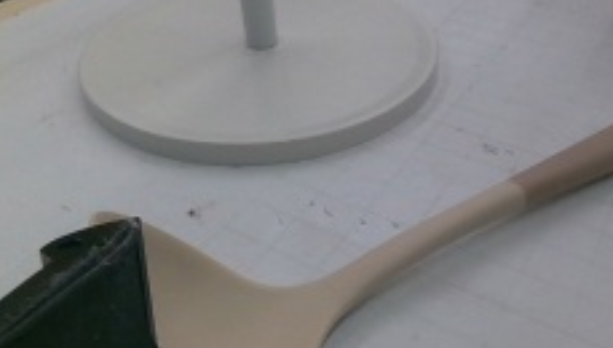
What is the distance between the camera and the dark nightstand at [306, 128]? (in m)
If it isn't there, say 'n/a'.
n/a
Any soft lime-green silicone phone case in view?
No.
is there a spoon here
Yes.
